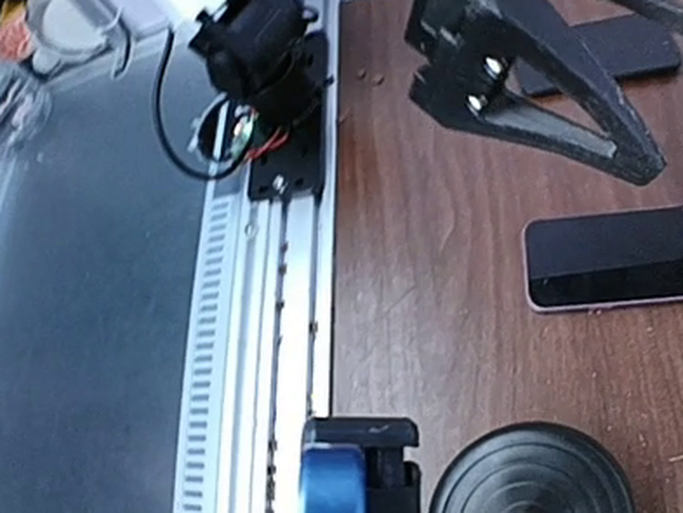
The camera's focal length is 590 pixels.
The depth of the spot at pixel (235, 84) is 448 millimeters.
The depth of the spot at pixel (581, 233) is 400 millimeters.
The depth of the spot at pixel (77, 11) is 683 millimeters.
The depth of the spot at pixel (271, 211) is 510 millimeters.
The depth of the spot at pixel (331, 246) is 475 millimeters.
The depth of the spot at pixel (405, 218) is 463 millimeters.
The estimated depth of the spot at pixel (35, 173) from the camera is 674 millimeters.
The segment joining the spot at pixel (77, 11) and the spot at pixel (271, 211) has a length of 442 millimeters.
